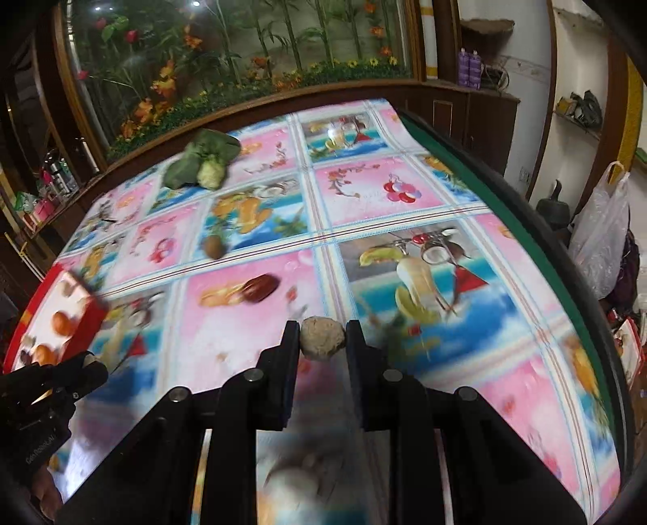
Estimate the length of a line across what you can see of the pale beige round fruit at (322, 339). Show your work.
Physical size ≈ 2.2 cm
Opposite edges: (322, 316), (322, 360)
Size in the image = 360 − 316 = 44 px
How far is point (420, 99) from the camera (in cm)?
92.8
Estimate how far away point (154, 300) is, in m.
0.20
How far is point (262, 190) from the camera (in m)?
0.29
